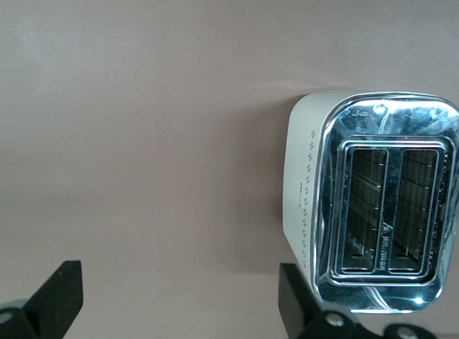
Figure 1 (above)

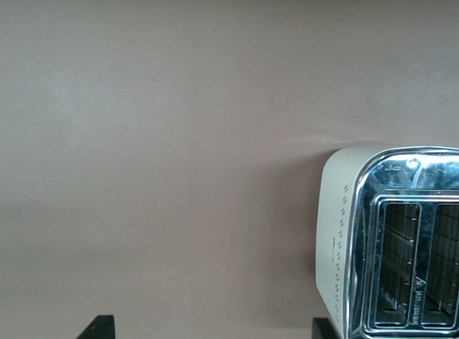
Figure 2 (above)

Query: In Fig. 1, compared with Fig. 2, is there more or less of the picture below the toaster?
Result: more
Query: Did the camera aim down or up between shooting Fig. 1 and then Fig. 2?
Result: up
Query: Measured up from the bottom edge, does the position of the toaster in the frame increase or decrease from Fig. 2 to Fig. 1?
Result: increase
